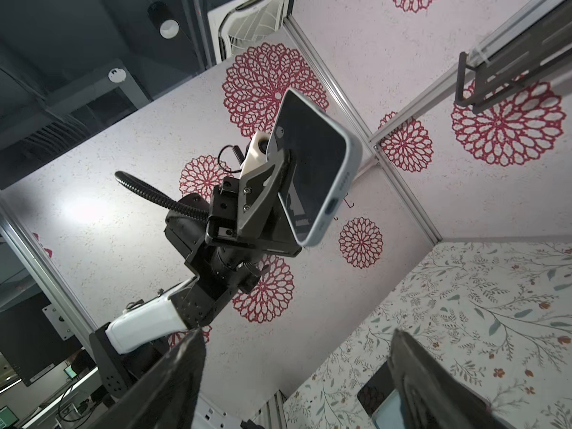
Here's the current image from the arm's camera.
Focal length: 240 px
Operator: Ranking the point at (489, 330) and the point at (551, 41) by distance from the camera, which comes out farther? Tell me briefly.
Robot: The point at (489, 330) is more distant.
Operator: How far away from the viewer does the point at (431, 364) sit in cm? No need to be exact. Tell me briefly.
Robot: Its depth is about 7 cm.
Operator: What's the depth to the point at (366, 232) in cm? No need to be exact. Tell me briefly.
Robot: It's about 85 cm away.
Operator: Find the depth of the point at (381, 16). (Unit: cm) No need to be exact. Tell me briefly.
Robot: The point at (381, 16) sits about 58 cm away.
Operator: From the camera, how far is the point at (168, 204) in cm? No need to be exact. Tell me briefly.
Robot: Looks like 29 cm.
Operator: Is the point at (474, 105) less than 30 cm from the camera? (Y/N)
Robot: N
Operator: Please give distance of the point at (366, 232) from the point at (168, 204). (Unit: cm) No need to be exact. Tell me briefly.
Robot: It comes to 71 cm.
